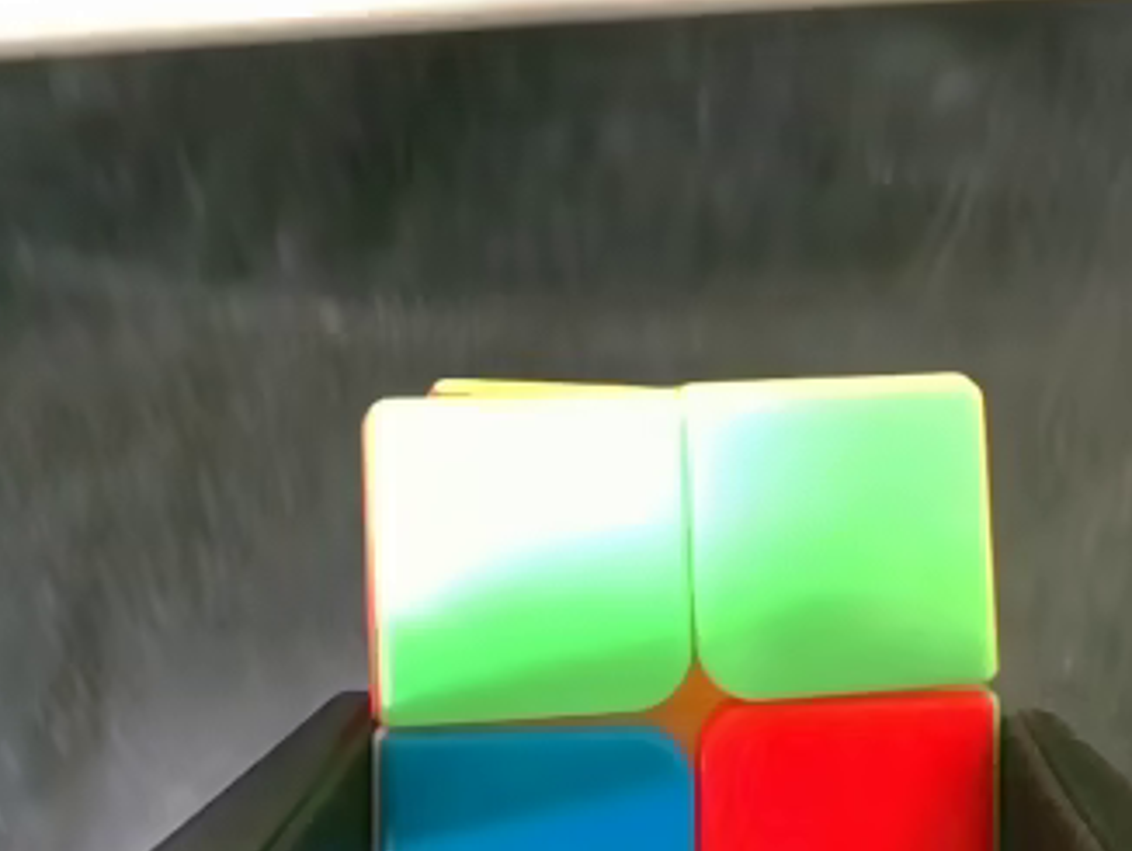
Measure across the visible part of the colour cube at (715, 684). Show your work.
Physical size ~ 4.7 cm
Endpoints: (372, 690), (987, 681)
Size in pixels = sqrt((987 - 372)**2 + (690 - 681)**2) = 615 px
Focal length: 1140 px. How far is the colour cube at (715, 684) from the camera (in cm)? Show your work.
Depth = focal length * physical size / size in pixels = 1140 * 4.7 / 615 = 8.7 cm
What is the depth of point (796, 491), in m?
0.088
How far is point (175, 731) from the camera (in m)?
0.222
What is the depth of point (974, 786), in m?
0.086
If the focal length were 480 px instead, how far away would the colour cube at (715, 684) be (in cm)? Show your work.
Depth = focal length * physical size / size in pixels = 480 * 4.7 / 615 = 3.7 cm
